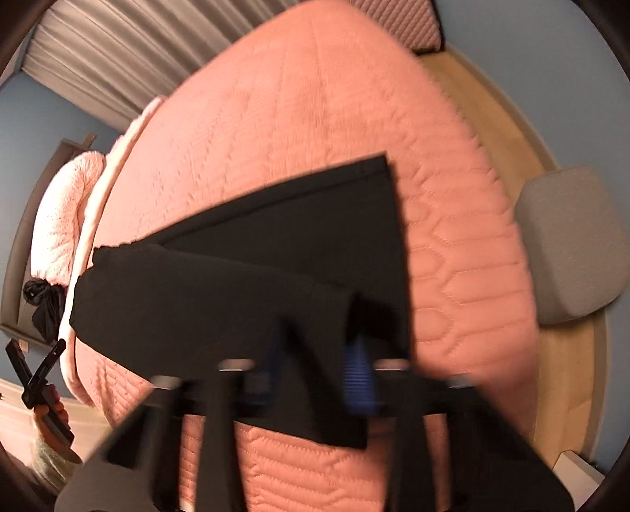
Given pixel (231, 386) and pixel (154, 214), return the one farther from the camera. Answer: Pixel (154, 214).
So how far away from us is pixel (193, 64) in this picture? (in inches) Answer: 45.8 inches.
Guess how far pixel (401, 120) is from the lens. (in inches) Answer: 5.3 inches.
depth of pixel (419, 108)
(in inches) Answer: 5.2 inches.
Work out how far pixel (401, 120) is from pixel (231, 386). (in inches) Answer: 6.6 inches.
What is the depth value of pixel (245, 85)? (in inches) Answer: 11.6 inches.
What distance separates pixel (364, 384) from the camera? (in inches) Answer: 2.8 inches.
